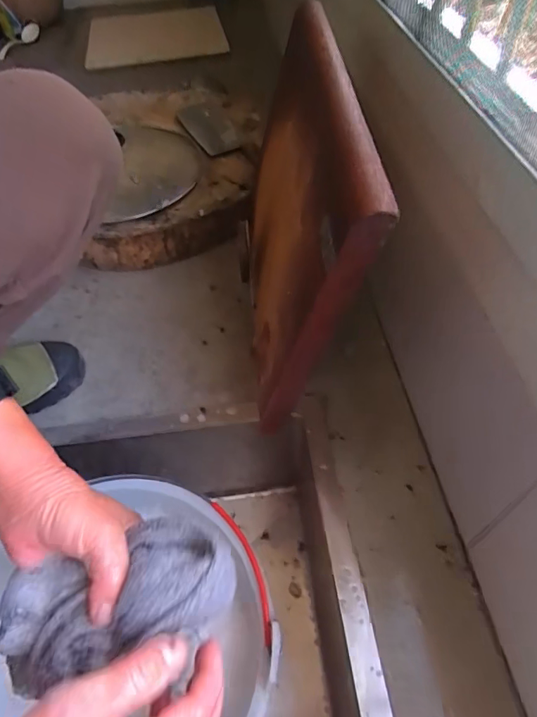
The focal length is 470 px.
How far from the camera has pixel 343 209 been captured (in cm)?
30.5

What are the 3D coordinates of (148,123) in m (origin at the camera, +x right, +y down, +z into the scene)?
(-0.208, -0.407, 0.795)

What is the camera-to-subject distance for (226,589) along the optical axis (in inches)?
11.91

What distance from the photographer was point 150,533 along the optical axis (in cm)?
30.8

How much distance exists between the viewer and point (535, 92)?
56.8cm

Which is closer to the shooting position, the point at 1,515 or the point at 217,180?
the point at 1,515

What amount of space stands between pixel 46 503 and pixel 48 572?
0.048m

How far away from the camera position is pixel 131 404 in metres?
0.568

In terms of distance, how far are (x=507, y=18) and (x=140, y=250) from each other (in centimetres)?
53.0

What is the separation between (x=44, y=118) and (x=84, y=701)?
13.89 inches

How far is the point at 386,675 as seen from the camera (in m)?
0.401

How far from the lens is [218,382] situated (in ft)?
1.907

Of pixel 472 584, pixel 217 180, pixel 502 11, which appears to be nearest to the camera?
pixel 472 584

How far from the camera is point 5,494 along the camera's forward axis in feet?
1.003

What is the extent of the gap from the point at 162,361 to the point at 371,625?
373 mm

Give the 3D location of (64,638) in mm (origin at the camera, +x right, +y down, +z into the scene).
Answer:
(-124, 170, 291)

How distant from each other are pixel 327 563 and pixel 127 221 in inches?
21.41

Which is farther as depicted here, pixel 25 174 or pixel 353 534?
pixel 353 534

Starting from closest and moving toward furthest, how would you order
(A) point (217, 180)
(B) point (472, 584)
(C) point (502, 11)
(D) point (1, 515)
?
(D) point (1, 515) → (B) point (472, 584) → (C) point (502, 11) → (A) point (217, 180)

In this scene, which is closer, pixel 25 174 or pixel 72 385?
pixel 25 174

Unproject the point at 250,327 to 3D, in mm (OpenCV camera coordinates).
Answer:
(-25, -43, 639)

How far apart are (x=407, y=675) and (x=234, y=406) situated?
0.303 meters

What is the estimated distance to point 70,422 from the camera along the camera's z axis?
0.558m
